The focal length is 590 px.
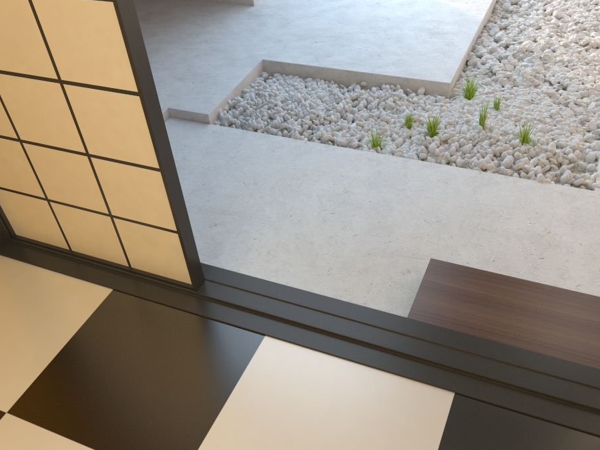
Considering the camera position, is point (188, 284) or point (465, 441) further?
point (188, 284)

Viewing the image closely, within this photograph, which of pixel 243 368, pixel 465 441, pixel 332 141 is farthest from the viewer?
pixel 332 141

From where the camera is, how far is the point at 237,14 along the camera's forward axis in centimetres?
447

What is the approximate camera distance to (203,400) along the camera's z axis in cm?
185

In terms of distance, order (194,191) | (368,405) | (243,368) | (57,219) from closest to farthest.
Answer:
(368,405), (243,368), (57,219), (194,191)

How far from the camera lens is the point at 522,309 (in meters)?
2.10

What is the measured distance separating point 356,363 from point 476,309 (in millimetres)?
511

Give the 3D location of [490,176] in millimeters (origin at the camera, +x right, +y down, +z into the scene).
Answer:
(909, -227, 2878)

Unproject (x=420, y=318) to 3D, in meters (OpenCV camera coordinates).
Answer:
(0.43, 0.33, 2.10)

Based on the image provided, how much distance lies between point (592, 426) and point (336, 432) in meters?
0.75

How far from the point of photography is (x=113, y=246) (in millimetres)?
2275

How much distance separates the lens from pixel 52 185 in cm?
218

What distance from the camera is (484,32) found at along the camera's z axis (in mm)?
4130

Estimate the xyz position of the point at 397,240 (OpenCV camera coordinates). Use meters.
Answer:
(0.42, 0.07, 2.57)

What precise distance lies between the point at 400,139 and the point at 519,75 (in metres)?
1.00

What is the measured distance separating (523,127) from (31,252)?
2.51 meters

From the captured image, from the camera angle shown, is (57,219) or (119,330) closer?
(119,330)

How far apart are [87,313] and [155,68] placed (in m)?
2.17

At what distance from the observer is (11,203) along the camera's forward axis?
2375 millimetres

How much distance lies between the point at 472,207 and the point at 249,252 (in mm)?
1033

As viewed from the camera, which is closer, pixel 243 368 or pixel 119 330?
pixel 243 368

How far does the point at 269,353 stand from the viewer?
6.50 feet

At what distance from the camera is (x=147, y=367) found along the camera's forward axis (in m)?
1.97
